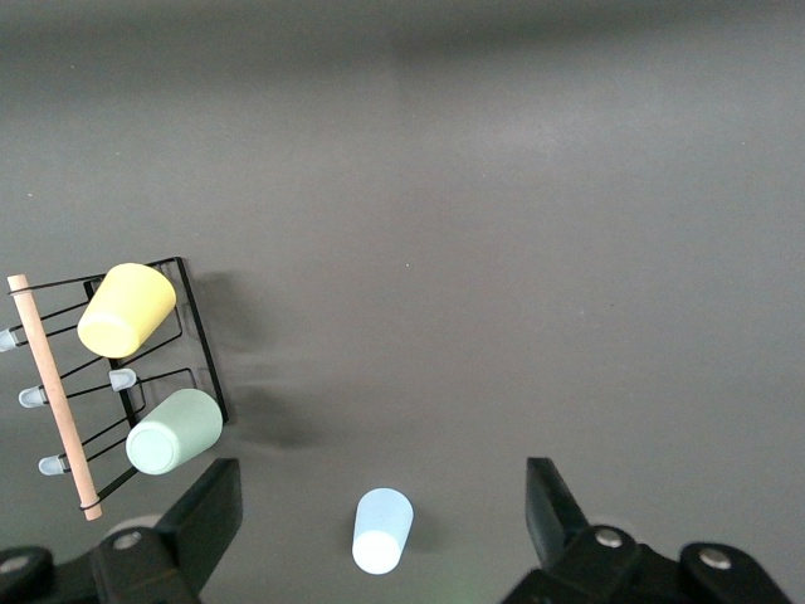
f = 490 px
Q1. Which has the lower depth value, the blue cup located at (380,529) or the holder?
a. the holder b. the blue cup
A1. a

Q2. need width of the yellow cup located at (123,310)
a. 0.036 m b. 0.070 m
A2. b

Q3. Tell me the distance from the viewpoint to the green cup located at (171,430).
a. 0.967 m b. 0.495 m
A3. b

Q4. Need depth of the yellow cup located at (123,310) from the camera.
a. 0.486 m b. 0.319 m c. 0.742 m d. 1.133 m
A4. a

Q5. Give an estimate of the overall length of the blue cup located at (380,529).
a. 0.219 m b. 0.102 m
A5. b

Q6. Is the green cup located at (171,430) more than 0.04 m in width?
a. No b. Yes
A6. b

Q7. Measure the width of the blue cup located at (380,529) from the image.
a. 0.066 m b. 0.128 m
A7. a

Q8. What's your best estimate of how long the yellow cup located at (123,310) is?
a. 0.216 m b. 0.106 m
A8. b

